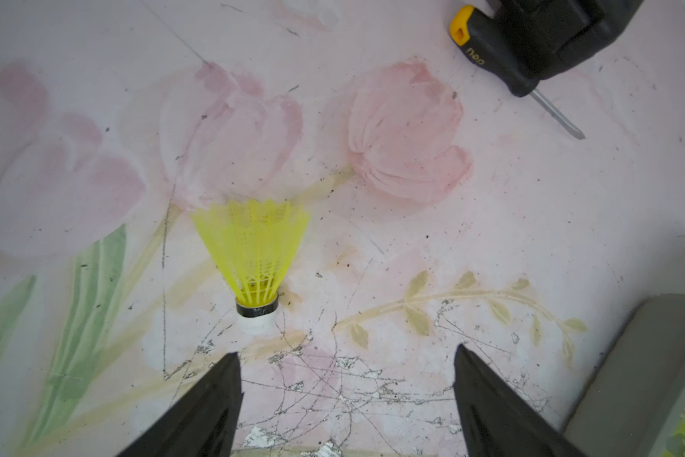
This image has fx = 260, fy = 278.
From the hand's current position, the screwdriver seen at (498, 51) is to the right.
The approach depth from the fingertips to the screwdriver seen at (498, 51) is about 17 centimetres.
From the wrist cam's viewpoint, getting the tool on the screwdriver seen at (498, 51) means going up.
